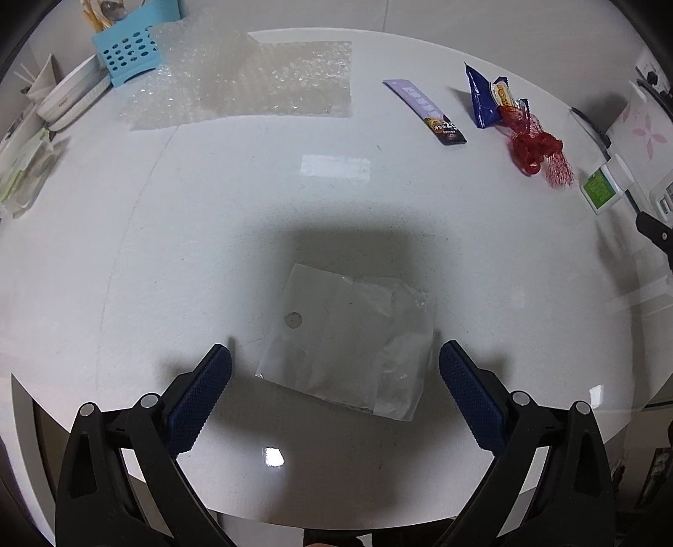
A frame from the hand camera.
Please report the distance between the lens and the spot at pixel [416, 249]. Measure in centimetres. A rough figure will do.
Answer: 14 cm.
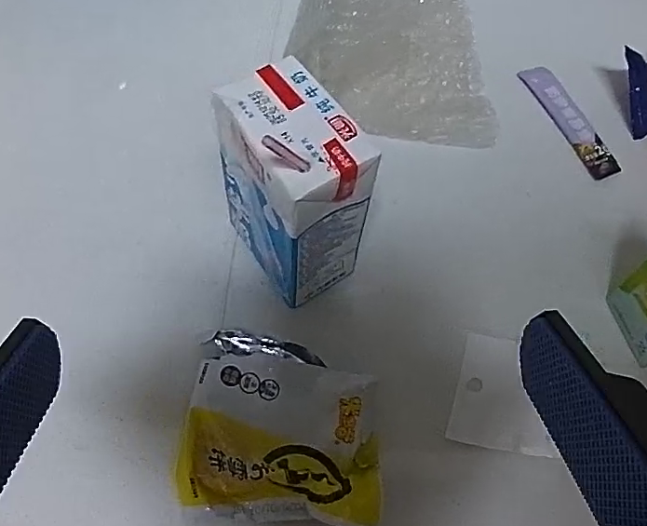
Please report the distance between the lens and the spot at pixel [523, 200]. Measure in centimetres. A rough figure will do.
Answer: 34 cm.
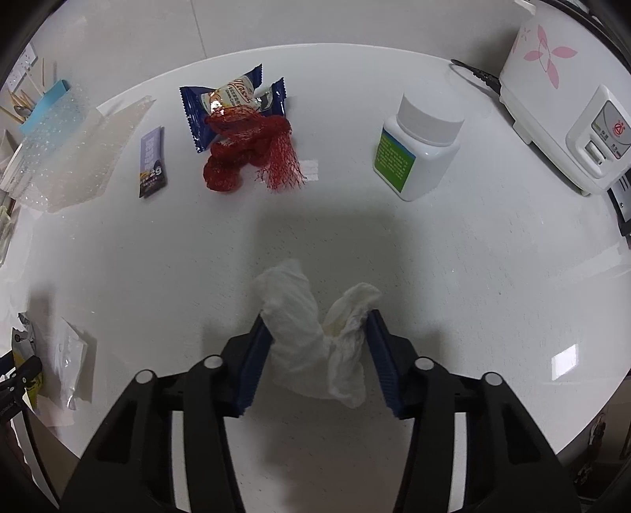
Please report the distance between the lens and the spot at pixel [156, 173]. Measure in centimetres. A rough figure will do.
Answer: 16 cm.
